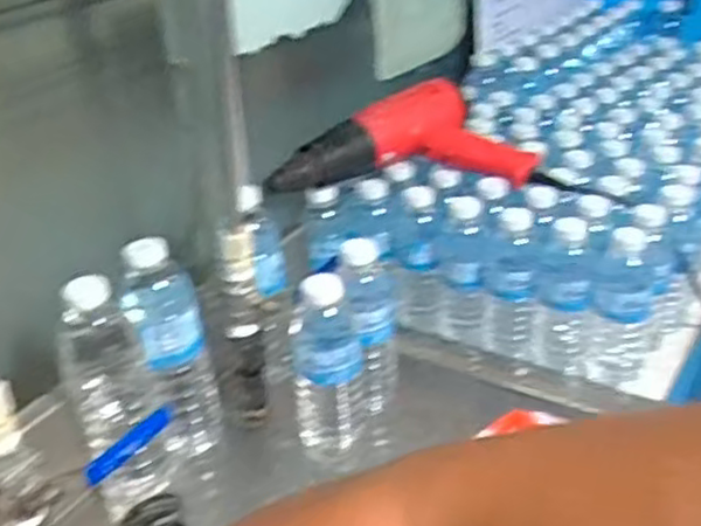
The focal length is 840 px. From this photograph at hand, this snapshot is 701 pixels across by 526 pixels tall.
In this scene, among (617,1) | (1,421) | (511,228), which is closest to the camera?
(1,421)

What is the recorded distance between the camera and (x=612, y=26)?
136.9 centimetres

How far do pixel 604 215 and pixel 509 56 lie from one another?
44.6 cm

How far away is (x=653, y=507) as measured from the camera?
248 millimetres

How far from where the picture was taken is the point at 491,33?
1.258 m

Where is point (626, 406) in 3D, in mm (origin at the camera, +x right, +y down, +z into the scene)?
(259, 134, 788)

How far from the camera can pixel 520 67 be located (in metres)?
1.213

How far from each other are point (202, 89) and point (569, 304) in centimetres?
41.9

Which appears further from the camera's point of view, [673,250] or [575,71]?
[575,71]

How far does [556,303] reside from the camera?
2.781ft

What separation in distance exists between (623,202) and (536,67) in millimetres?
389

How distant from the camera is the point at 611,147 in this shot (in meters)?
1.011

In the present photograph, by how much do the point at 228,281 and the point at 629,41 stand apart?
918 mm

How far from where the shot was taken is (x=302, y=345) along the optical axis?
2.497 ft

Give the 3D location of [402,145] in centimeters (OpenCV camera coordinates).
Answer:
(5.9, -13.3, 95.0)

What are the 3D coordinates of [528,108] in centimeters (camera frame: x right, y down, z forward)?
(24.0, -20.8, 112.8)

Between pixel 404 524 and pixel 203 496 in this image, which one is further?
pixel 203 496

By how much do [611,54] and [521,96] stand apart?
0.735ft

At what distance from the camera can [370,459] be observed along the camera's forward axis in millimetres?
751

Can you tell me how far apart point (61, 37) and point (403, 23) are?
450 millimetres

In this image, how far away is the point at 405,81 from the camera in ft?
3.641

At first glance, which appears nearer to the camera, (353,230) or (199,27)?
(199,27)

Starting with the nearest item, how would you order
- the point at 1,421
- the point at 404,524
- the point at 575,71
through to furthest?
the point at 404,524 → the point at 1,421 → the point at 575,71
